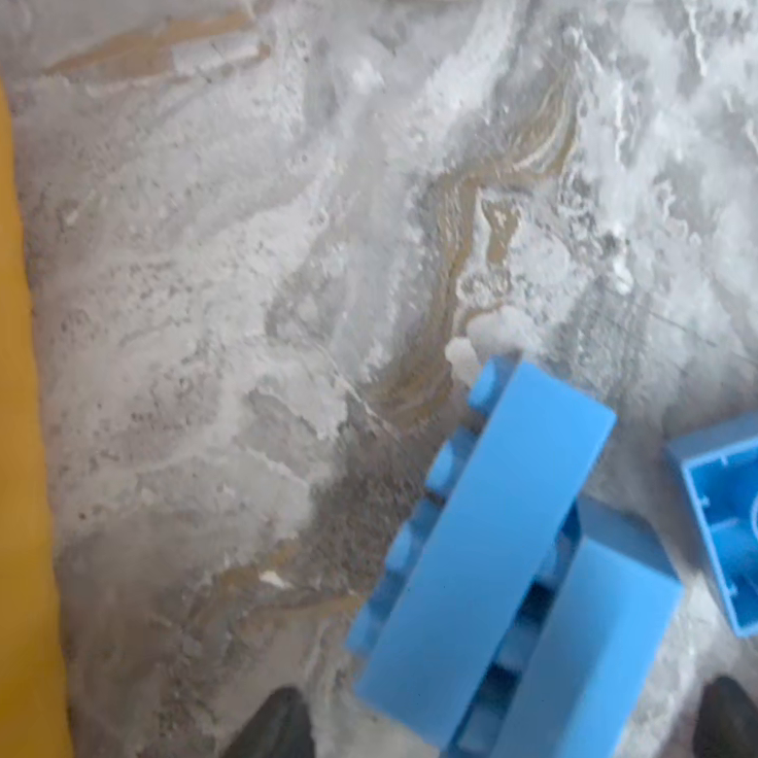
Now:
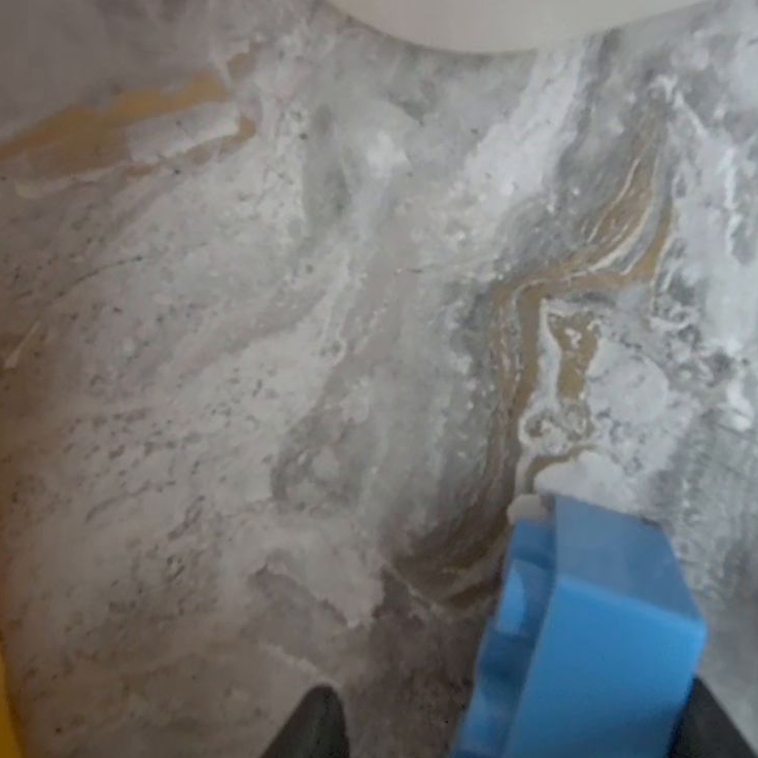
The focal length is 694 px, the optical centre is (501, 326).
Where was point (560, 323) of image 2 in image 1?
[491, 207]
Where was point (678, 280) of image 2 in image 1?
[579, 178]
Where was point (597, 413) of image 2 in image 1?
[516, 276]
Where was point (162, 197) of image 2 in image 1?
[196, 99]
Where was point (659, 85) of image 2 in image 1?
[570, 34]
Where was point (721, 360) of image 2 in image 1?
[609, 240]
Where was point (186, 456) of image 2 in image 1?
[201, 299]
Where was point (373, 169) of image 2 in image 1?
[356, 86]
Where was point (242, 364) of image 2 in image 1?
[248, 229]
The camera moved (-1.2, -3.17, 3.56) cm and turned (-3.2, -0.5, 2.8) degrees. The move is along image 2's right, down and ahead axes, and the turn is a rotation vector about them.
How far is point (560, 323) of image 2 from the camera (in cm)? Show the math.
In image 1: (491, 207)
Lens distortion: small, but non-square pixels can throw off triangulation
Depth ≈ 11.3 cm
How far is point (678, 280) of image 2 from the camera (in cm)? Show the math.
In image 1: (579, 178)
Lens distortion: small, but non-square pixels can throw off triangulation
Depth ≈ 11.1 cm
